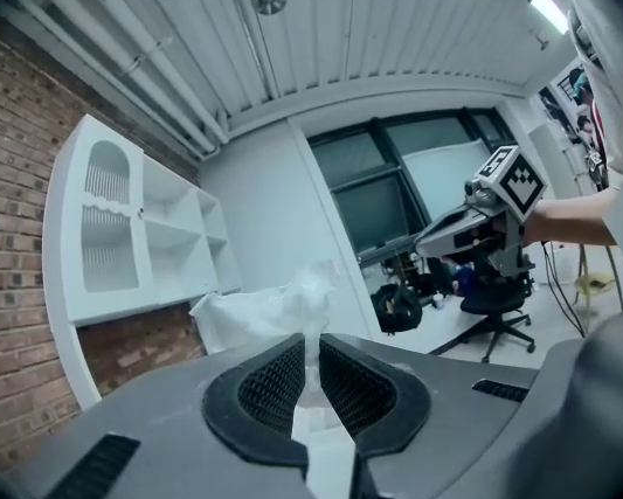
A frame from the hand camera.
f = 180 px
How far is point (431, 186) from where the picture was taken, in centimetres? 185.8 cm
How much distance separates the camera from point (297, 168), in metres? 1.560 m
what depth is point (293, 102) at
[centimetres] 151.8 cm
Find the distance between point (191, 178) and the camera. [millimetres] 1434 mm
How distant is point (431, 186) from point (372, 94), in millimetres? 1277 mm
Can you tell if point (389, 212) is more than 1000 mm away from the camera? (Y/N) Y
